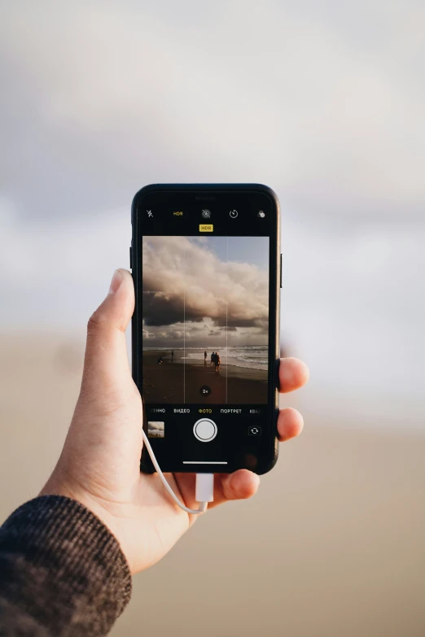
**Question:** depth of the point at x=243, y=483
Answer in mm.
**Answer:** The point at x=243, y=483 sits about 372 mm away.

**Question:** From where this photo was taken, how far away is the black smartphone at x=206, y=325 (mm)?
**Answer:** About 386 mm from the camera.

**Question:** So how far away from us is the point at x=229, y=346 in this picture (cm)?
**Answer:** The camera is 38.6 cm from the point at x=229, y=346.

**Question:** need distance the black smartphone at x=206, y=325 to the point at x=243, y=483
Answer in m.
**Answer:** 0.083 m or so.

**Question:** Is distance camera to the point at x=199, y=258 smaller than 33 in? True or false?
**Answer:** True.

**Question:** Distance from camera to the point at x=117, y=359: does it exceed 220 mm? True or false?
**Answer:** True.

